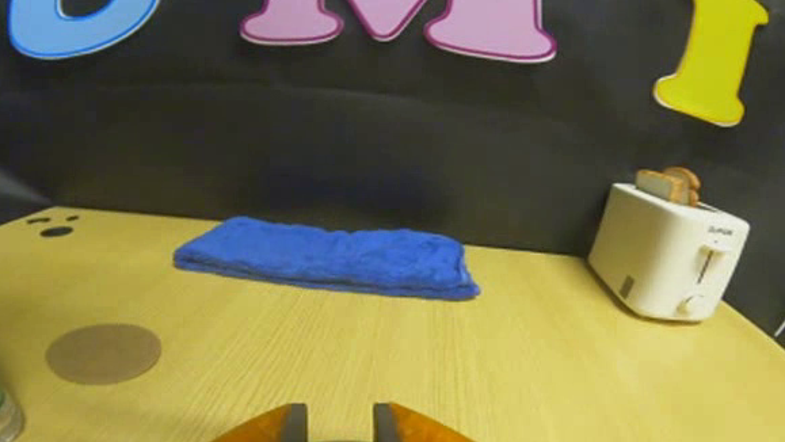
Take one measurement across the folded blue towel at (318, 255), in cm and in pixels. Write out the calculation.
Actual size: about 36.8 cm
Edges: (184, 244), (466, 268)
Apparent size = sqrt((466 - 184)^2 + (268 - 244)^2) = 283 px
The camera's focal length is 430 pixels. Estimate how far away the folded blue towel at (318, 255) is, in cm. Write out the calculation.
Depth = focal length * actual size / apparent size = 430 * 36.8 / 283 = 55.9 cm
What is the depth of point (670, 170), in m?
0.51
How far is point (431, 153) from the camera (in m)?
0.58
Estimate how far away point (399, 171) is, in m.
0.60
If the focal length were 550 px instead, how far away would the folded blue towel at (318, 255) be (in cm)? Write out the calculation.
Depth = focal length * actual size / apparent size = 550 * 36.8 / 283 = 71.5 cm
